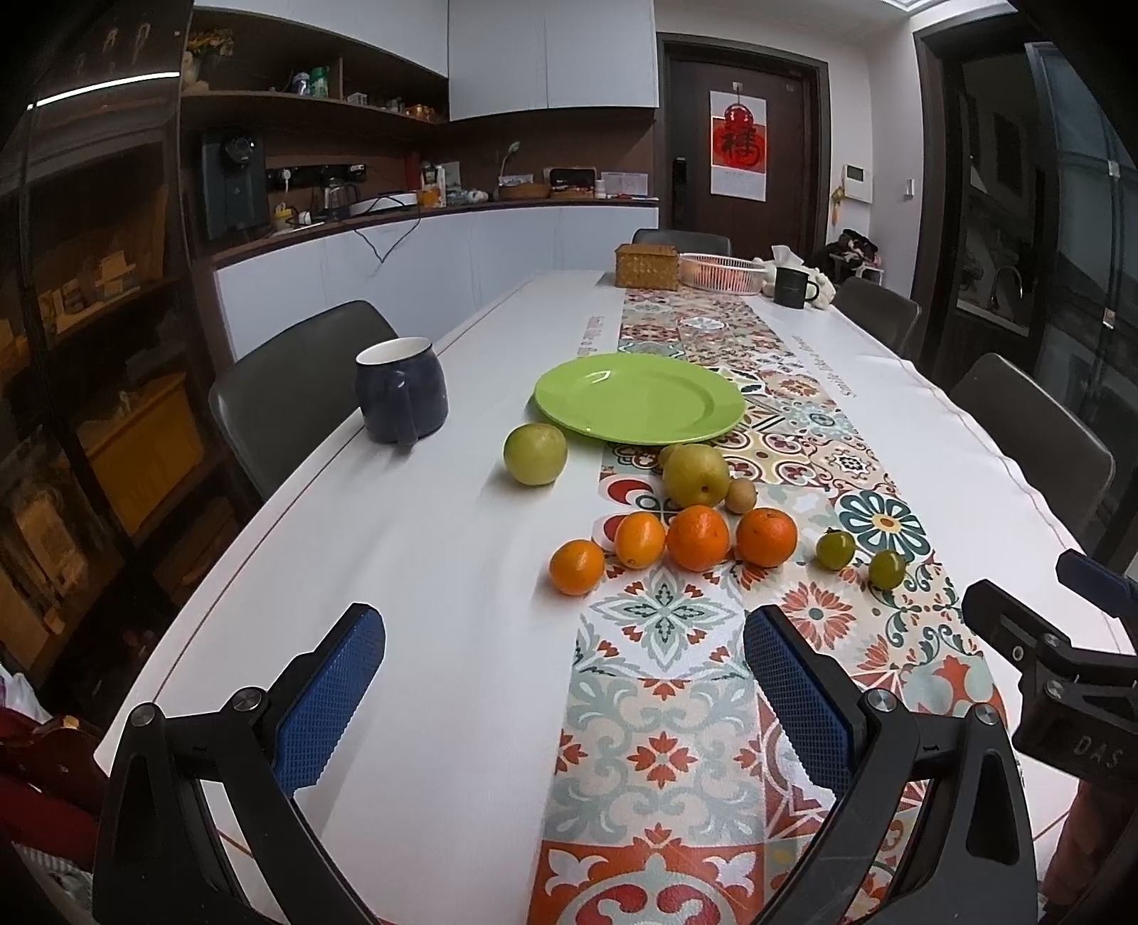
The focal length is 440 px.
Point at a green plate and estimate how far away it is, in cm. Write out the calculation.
Location: (641, 399)
Endpoints: (534, 390), (744, 408)
Apparent size = √((744 - 534)² + (408 - 390)²) = 211 px
True size ≈ 21.6 cm
Distance from the camera = focal length · true size / apparent size = 440 · 21.6 / 211 = 45.0 cm
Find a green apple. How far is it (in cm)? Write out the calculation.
Location: (535, 451)
Endpoints: (503, 454), (567, 454)
Apparent size = 567 - 503 = 64 px
True size ≈ 4.8 cm
Distance from the camera = focal length · true size / apparent size = 440 · 4.8 / 64 = 33.0 cm
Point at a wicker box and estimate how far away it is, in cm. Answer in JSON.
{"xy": [641, 265], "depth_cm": 96.1}
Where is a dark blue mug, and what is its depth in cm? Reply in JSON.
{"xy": [400, 386], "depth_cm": 35.3}
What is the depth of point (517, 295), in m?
0.951
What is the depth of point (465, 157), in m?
1.885
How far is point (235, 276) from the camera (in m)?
0.663
